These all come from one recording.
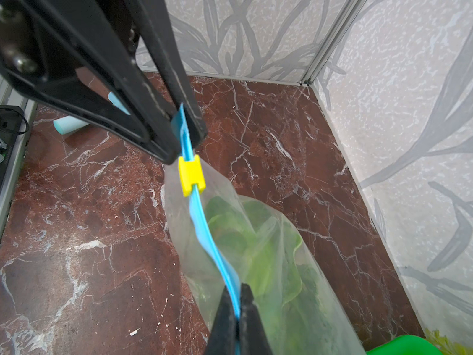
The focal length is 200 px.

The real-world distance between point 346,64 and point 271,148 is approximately 33 cm.
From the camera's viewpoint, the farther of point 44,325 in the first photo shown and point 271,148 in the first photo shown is point 271,148 in the first photo shown.
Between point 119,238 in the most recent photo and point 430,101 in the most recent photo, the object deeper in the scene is point 430,101 in the most recent photo.
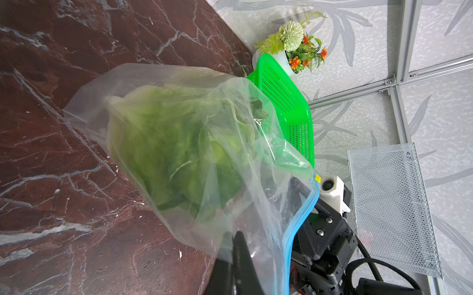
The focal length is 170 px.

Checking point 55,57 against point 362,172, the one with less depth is point 55,57.
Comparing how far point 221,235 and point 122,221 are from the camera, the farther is point 122,221.
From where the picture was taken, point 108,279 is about 21 cm away.
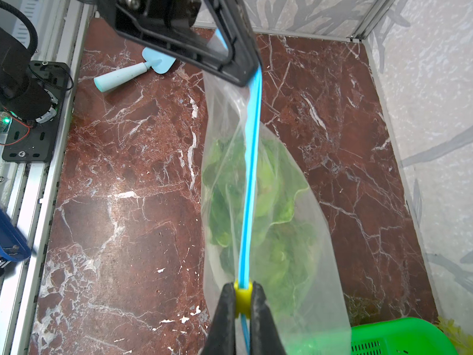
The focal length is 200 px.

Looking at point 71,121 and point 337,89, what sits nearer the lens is point 71,121.
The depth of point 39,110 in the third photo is 36 cm.
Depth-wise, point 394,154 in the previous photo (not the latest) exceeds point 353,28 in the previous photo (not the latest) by 11 cm.
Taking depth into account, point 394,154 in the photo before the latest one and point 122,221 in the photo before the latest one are 82 cm apart.
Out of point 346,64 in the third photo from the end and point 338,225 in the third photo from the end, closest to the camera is point 338,225 in the third photo from the end.
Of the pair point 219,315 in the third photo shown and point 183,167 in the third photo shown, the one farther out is point 183,167 in the third photo shown.
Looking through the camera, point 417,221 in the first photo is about 43 cm away.
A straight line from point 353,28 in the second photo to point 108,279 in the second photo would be 76 cm long.
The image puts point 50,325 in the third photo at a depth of 30 cm.
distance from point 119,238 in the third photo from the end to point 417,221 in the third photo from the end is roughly 59 cm
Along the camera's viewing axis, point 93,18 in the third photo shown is 46 cm out.
